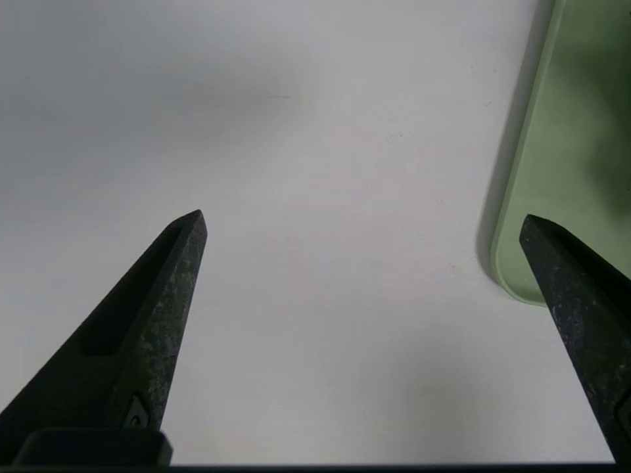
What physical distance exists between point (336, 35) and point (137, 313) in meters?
0.215

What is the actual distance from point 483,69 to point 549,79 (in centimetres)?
4.4

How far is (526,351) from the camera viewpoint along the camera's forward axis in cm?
28.5

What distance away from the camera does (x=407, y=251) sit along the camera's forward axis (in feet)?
0.884

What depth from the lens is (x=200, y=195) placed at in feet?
0.843

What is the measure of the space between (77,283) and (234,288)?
3.72 inches

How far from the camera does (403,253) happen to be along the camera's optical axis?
0.884 ft

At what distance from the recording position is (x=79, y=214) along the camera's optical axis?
0.254 m

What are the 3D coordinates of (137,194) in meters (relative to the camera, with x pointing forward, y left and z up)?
(0.255, 0.105, 0.025)

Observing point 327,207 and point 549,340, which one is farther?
point 549,340

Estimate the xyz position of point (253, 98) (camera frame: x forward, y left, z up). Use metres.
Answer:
(0.251, 0.036, 0.081)

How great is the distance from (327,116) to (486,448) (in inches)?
9.98

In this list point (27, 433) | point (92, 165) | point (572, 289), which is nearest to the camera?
point (27, 433)

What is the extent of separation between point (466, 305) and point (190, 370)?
7.26 inches

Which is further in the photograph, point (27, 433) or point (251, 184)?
point (251, 184)

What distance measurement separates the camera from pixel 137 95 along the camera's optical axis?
0.809ft

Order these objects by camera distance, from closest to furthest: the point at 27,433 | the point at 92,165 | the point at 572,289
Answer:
the point at 27,433, the point at 572,289, the point at 92,165

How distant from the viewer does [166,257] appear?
0.102 meters

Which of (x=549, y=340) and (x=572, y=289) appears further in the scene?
(x=549, y=340)

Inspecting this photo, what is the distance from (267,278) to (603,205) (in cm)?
22.6

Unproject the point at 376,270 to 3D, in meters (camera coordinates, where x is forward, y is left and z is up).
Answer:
(0.270, -0.039, -0.022)

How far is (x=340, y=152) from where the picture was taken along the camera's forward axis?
0.846 feet

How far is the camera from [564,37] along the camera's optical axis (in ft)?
0.837
